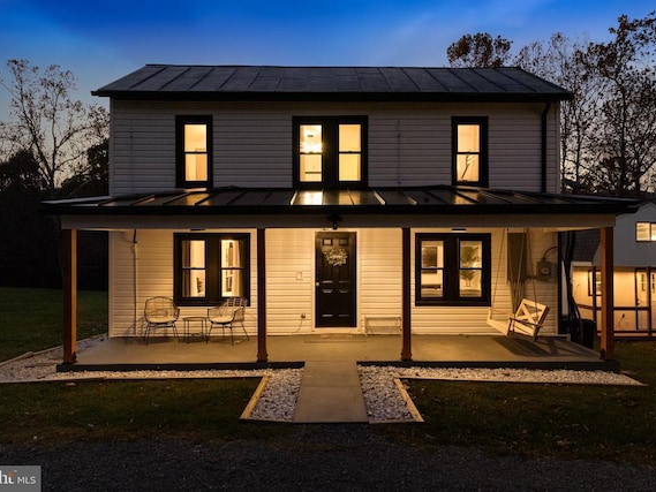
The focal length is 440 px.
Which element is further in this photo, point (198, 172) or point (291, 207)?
point (198, 172)

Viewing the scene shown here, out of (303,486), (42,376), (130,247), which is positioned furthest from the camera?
(130,247)

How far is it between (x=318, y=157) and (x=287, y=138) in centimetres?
85

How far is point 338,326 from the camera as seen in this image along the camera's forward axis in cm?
1041

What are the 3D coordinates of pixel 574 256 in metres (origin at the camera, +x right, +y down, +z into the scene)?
(7.19, 0.30, 12.93)

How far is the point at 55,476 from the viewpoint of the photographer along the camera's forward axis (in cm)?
426

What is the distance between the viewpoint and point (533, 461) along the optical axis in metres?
4.57

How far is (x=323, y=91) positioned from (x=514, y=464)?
8424 millimetres

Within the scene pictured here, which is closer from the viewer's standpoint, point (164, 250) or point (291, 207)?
point (291, 207)

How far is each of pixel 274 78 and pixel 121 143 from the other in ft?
13.8

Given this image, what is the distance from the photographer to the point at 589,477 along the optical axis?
4221mm

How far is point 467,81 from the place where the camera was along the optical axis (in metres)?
11.7

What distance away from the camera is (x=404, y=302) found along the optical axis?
8128 millimetres

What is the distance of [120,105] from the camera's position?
10.3 meters

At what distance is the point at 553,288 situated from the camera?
10.4 meters

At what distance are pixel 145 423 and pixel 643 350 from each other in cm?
1040

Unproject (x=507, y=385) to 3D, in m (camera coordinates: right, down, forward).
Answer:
(2.91, 2.26, 7.18)

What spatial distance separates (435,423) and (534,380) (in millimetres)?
2730

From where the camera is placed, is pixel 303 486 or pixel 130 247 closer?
pixel 303 486

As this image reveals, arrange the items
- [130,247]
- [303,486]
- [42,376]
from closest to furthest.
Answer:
[303,486] < [42,376] < [130,247]

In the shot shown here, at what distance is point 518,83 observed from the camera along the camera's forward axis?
11.3 meters

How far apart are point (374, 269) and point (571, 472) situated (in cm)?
641

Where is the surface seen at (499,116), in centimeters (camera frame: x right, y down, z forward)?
(407, -306, 1052)
